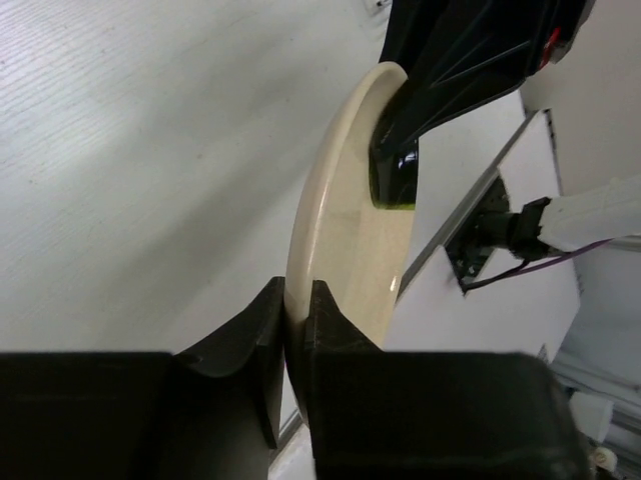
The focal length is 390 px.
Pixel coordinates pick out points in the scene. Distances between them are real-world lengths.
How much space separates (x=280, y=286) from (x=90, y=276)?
0.833ft

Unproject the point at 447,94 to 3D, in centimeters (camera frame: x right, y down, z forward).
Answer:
(6.0, -6.7, 17.6)

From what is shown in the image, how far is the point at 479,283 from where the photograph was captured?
66.7cm

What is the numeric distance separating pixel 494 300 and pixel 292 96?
1.844ft

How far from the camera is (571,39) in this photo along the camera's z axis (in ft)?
0.556

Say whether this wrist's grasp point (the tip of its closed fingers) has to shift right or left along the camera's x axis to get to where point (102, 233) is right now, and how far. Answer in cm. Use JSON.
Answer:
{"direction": "left", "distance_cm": 16.8}

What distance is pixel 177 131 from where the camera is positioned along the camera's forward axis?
34.8cm

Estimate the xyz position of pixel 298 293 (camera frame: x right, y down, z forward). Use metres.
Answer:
(-0.004, 0.014, 0.115)

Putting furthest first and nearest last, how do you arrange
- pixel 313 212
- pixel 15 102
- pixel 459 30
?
1. pixel 15 102
2. pixel 459 30
3. pixel 313 212

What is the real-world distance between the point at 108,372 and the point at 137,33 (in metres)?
0.361

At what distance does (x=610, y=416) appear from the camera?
6.598 ft

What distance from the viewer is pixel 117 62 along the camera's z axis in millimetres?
311

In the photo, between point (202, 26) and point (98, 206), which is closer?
point (98, 206)

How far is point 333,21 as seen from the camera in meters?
0.436

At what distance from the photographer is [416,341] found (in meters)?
0.607

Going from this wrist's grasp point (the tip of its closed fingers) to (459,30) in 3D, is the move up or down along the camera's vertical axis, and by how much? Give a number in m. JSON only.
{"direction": "up", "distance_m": 0.098}

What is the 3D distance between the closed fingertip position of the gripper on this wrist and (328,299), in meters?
0.031

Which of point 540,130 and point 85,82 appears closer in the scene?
point 85,82

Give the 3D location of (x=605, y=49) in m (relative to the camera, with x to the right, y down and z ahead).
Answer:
(0.481, -0.320, 0.641)

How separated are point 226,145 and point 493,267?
56.4cm

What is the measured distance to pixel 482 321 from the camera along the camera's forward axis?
73.1cm

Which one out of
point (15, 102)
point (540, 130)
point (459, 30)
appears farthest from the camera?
point (540, 130)

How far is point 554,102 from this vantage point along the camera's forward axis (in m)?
0.751

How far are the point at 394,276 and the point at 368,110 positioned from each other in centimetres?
9.5

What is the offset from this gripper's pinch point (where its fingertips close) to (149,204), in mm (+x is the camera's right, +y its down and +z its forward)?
(-137, -51, 192)

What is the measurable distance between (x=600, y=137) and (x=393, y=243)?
75.5cm

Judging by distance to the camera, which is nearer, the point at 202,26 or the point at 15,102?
the point at 15,102
